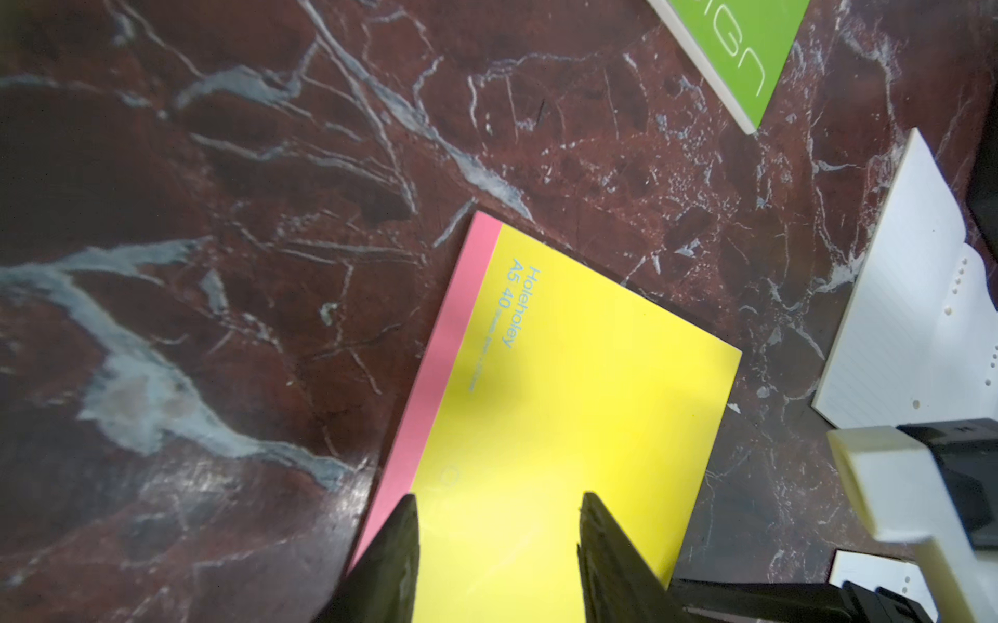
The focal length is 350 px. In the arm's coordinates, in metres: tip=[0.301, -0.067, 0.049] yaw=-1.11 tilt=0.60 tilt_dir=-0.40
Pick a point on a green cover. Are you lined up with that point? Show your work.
Green cover: at (739, 31)
Where the gripper would land if it went straight down: (455, 452)
Gap right in the image: about 0.137 m
Gap up in the image: about 0.163 m
Image right, in the arm's axes = (cos(yaw), sin(yaw)) = (cos(-1.11), sin(-1.11)) = (0.445, -0.896)
Image up, in the arm's axes = (-sin(yaw), cos(yaw)) = (0.896, 0.445)
Move = gap right * image right + gap up * image up = 0.137 * (0.445, -0.896) + 0.163 * (0.896, 0.445) = (0.207, -0.050) m
Goal = tip + move = (0.301, -0.067) + (0.207, -0.050) = (0.508, -0.117) m
Distance to move = sqrt(0.207^2 + (-0.050)^2) = 0.213 m
Lined up (within 0.02 m)? 0.213 >= 0.02, so no
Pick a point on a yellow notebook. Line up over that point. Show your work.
Yellow notebook: at (569, 396)
Where the gripper would land if it went straight down: (455, 452)
Gap right in the image: about 0.048 m
Gap up in the image: about 0.012 m
Image right, in the arm's axes = (cos(yaw), sin(yaw)) = (cos(-1.11), sin(-1.11)) = (0.445, -0.896)
Image up, in the arm's axes = (-sin(yaw), cos(yaw)) = (0.896, 0.445)
Move = gap right * image right + gap up * image up = 0.048 * (0.445, -0.896) + 0.012 * (0.896, 0.445) = (0.032, -0.038) m
Goal = tip + move = (0.301, -0.067) + (0.032, -0.038) = (0.333, -0.105) m
Distance to move = sqrt(0.032^2 + (-0.038)^2) = 0.050 m
Lined up before moving (within 0.02 m)? 0.050 >= 0.02, so no
